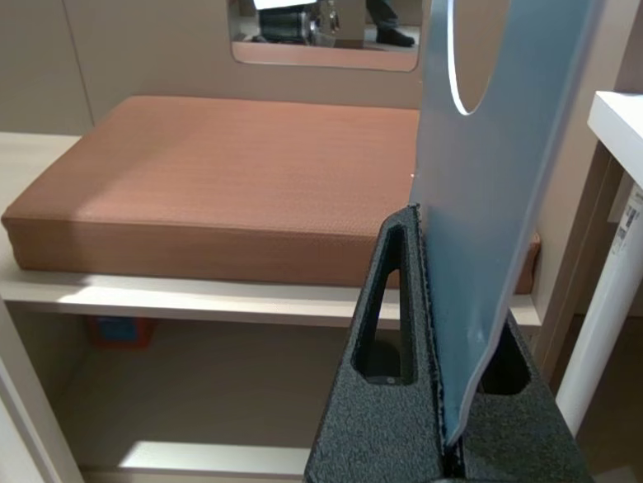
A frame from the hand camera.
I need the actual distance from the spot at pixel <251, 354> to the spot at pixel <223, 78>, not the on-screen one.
approx. 511 millimeters

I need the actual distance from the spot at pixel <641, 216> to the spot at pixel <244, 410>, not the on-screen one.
approx. 701 millimeters

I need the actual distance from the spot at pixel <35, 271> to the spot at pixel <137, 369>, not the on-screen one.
approx. 360 millimeters

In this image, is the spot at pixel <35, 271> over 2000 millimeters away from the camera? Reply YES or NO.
NO

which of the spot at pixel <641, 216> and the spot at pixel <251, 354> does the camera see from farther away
the spot at pixel <251, 354>

